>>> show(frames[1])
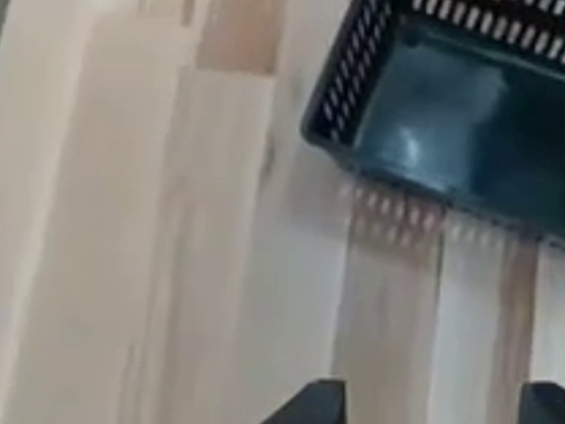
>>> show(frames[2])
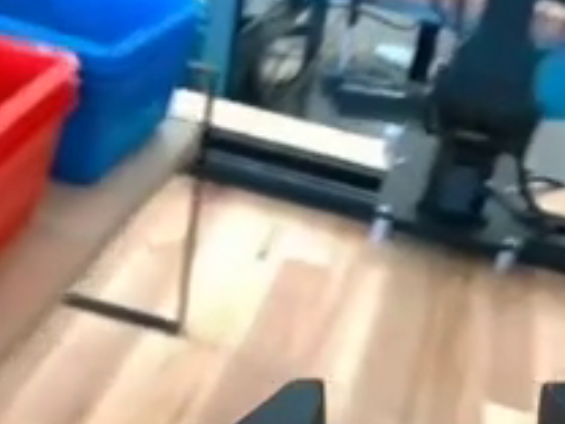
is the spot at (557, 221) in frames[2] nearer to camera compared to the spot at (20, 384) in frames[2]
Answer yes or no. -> No.
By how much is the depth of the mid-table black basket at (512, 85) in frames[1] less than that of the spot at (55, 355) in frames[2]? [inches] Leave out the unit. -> 5
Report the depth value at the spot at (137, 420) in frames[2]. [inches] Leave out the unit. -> 20
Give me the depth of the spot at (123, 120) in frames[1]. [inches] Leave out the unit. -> 17
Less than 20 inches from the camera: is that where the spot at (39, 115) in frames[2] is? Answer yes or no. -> Yes.
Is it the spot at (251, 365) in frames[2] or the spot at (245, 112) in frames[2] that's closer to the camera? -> spot at (251, 365) in frames[2]
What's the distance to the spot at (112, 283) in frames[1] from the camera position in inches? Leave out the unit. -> 16
